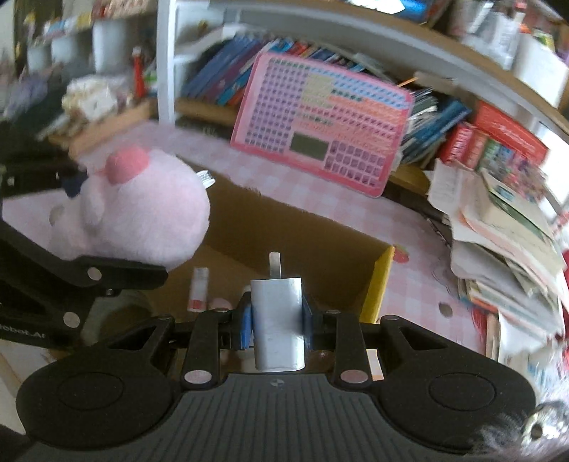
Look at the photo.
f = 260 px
So how far away from us is the small tube located at column 198, row 290 in this picture? Answer in a sentence.
Answer: From where the picture was taken, the small tube located at column 198, row 290 is about 0.255 m away.
So how far away from us is the pink keypad toy located at column 320, row 121 in this picture? Answer in a sentence.
Answer: From where the picture was taken, the pink keypad toy located at column 320, row 121 is about 0.462 m away.
So how far away from us is the white charger located at column 278, row 313 in this picture? Answer in a sentence.
Answer: From where the picture was taken, the white charger located at column 278, row 313 is about 0.121 m away.
So how far away from us is the pink checked tablecloth located at column 409, row 284 in this picture? Answer in a sentence.
Answer: From where the picture was taken, the pink checked tablecloth located at column 409, row 284 is about 0.342 m away.
So how far away from us is the spot at column 472, row 168 in this picture? Answer in a sentence.
Answer: From where the picture was taken, the spot at column 472, row 168 is about 0.484 m away.
So how far away from us is the spot at column 87, row 155 in this picture? Answer in a sentence.
Answer: From where the picture was taken, the spot at column 87, row 155 is about 0.465 m away.
What depth does the camera see the spot at column 382, row 335 at? Answer in a sentence.
Answer: From the lens, the spot at column 382, row 335 is about 0.081 m away.
